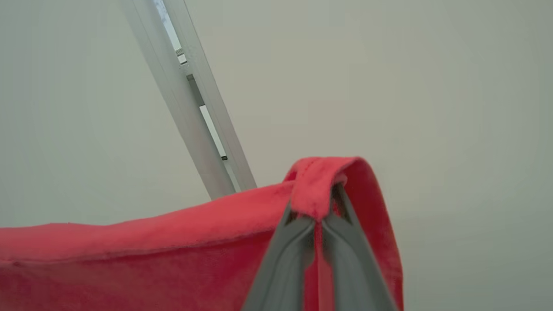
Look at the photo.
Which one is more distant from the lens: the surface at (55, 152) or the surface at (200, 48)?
The surface at (55, 152).
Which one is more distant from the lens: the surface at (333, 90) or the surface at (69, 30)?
The surface at (69, 30).
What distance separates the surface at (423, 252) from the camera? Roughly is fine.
423 millimetres.
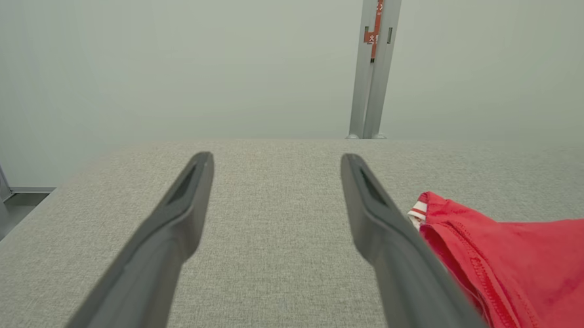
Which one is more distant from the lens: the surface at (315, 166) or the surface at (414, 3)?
The surface at (414, 3).
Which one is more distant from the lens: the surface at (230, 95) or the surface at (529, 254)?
The surface at (230, 95).
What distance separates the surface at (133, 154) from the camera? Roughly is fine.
458 millimetres.
